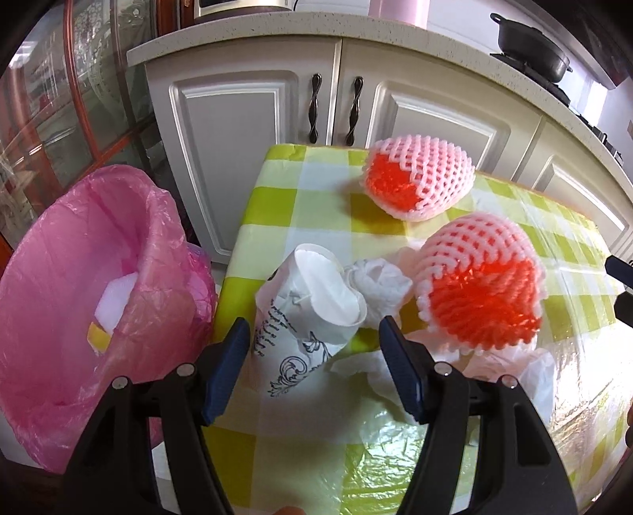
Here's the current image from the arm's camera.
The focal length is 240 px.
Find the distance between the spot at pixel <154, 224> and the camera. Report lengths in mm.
119 mm from the camera.
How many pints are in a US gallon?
8 pints
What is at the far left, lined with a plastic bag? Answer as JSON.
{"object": "trash bin"}
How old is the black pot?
Can't tell from the photo.
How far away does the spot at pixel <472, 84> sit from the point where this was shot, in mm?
The camera is 246 mm from the spot at pixel <472, 84>.
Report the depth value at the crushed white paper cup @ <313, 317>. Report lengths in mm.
107 mm from the camera.
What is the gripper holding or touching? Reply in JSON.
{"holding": null, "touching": null}
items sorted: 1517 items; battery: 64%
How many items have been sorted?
1517 items
